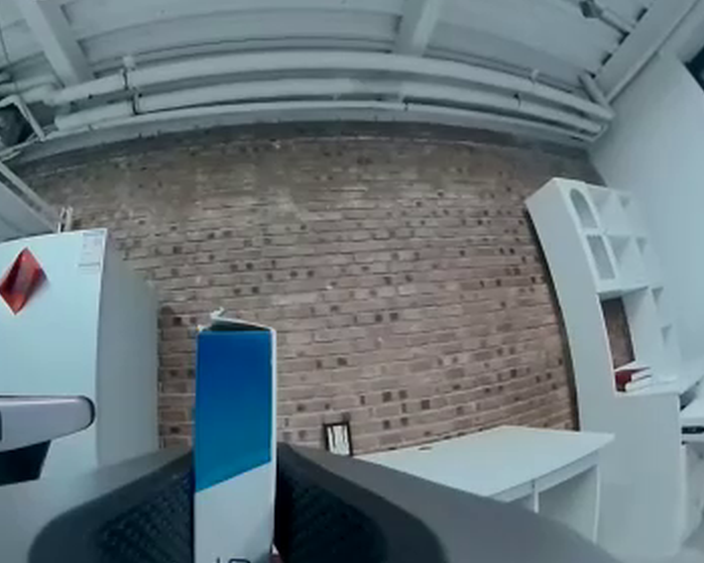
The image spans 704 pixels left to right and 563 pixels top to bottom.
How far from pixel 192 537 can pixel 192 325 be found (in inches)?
50.80

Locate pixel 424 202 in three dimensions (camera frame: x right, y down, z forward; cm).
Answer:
(41.5, -43.6, 176.5)

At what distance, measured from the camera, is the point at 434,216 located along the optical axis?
1.75 meters

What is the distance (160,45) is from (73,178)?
96.7 centimetres

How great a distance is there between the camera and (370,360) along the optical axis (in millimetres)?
1374

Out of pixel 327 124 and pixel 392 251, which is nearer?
pixel 392 251

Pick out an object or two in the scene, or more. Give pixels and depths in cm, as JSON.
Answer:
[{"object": "desk", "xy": [509, 455], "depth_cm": 98.6}, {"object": "box", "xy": [228, 519], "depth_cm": 7.6}]

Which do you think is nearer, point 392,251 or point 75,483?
point 75,483

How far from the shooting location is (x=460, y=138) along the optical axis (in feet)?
6.80

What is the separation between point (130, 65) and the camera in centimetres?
104.6

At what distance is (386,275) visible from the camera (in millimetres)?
1537

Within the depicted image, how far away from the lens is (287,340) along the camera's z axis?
1295mm

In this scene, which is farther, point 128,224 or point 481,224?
point 481,224

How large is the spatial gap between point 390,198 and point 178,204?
1.14 meters

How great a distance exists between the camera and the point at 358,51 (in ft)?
5.83

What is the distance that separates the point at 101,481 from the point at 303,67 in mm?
1755

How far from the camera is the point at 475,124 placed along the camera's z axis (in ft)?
7.08

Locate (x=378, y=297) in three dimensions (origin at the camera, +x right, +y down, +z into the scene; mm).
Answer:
(125, 75, 1486)
